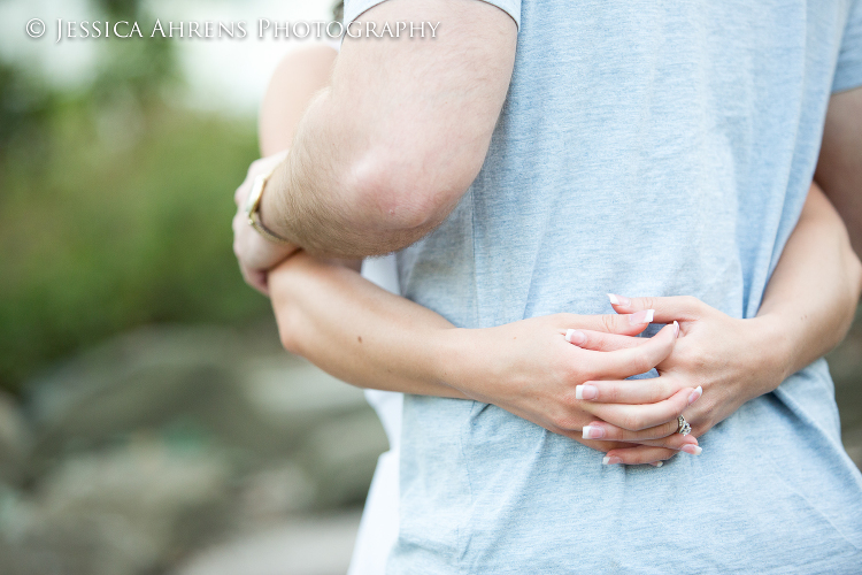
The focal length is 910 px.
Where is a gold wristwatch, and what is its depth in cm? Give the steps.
Pixel: (256, 206)
Endpoints: (255, 176), (267, 239)
Size in the image = sqrt((267 - 255)**2 + (239 - 176)**2) = 64 px
Physical size ~ 5.0 cm
Depth = focal length * physical size / size in the image = 910 * 5.0 / 64 = 71.1 cm
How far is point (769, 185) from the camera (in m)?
0.696
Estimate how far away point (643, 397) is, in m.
0.585
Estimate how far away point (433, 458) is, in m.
0.664
